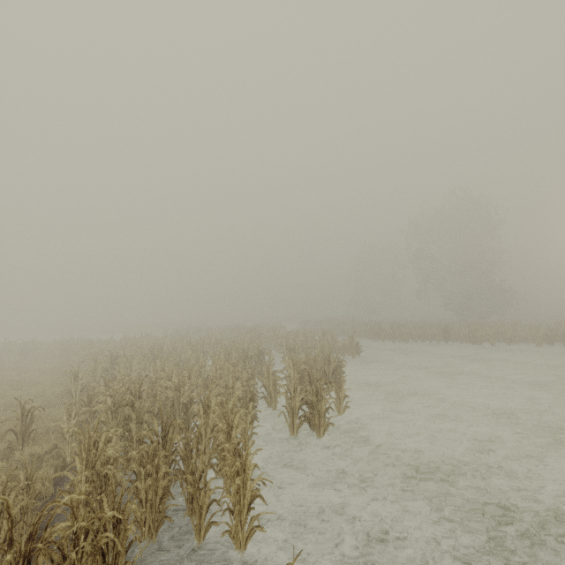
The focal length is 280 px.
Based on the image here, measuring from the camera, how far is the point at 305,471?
6.82 meters

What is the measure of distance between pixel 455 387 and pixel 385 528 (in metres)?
10.3

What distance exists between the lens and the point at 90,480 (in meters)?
4.59

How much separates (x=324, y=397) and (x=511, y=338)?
22.9 m

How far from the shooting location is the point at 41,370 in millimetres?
17578

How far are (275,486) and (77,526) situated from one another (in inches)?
164

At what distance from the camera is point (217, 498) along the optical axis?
5.88 metres

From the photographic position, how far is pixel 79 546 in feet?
10.3

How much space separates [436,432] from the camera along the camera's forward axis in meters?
8.81

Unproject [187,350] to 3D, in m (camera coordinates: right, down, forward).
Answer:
(-5.40, 3.89, 16.06)

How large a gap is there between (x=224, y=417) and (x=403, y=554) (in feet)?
12.8

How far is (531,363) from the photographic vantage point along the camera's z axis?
17.4 metres

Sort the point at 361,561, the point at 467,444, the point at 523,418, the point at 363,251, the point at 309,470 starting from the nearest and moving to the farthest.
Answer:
the point at 361,561
the point at 309,470
the point at 467,444
the point at 523,418
the point at 363,251

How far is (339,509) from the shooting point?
18.2 ft

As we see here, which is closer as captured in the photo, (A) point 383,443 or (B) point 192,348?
(A) point 383,443

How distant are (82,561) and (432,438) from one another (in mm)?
8653

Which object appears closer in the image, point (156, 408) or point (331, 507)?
point (331, 507)

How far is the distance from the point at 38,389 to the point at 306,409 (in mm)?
11707

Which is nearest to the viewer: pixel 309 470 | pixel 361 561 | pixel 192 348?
pixel 361 561

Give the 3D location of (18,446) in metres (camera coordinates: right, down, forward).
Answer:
(-6.68, 4.15, 7.16)

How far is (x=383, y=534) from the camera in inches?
194

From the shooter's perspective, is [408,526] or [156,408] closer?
[408,526]
